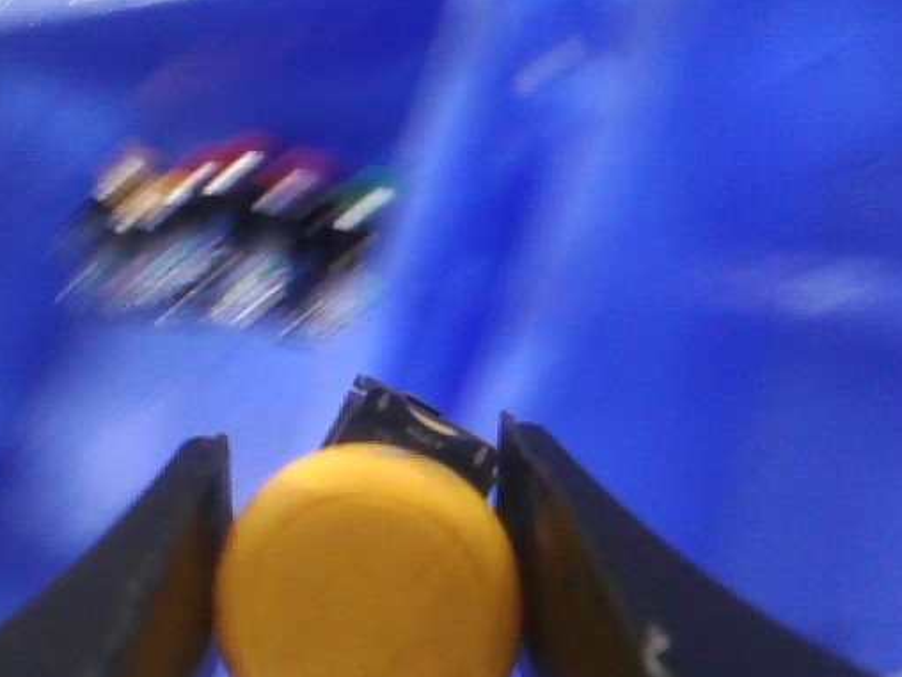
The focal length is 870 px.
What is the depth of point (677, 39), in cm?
23.0
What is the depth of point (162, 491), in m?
0.096
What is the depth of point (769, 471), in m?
0.315
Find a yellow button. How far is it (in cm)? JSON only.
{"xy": [368, 573], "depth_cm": 10.0}
